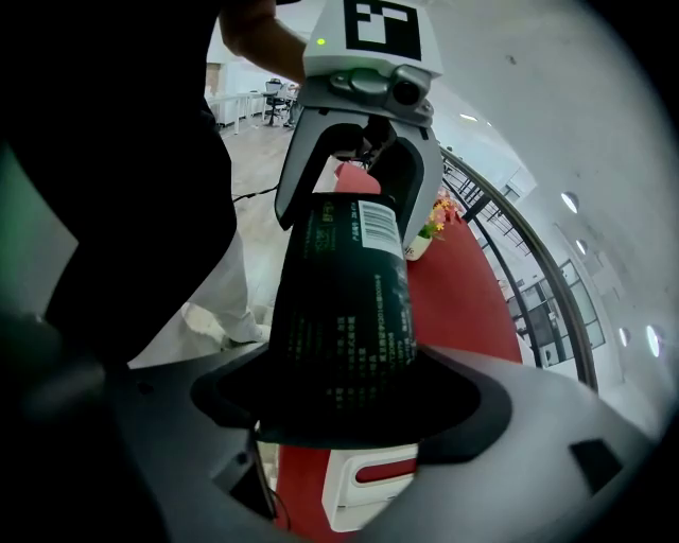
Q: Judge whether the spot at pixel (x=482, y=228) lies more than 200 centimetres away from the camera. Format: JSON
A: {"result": false}
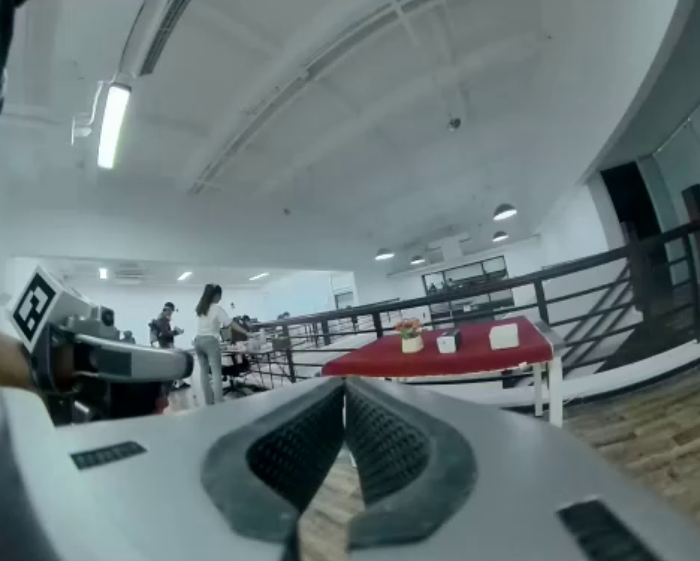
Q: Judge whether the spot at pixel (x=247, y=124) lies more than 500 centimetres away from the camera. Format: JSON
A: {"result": false}
